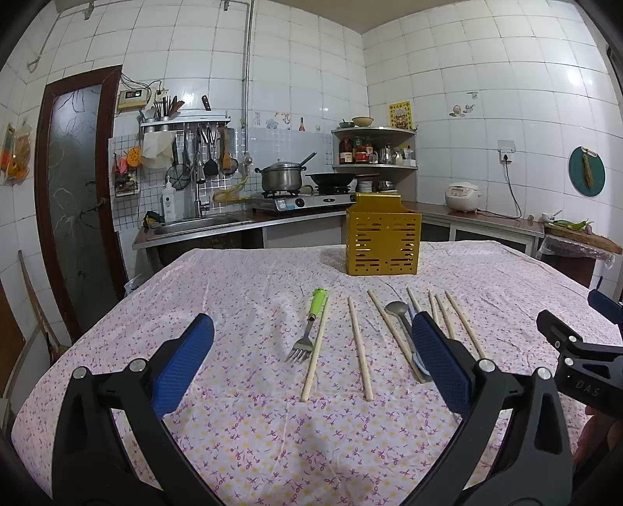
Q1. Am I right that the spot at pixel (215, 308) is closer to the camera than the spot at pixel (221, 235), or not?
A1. Yes.

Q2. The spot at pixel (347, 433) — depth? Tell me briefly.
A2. 15.5 centimeters from the camera.

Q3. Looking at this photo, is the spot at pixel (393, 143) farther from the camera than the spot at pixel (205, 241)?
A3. Yes.

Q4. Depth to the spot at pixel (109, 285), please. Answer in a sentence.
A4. The depth is 111.9 centimeters.

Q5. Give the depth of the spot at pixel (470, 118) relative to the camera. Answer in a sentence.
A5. It's 138.8 centimeters away.

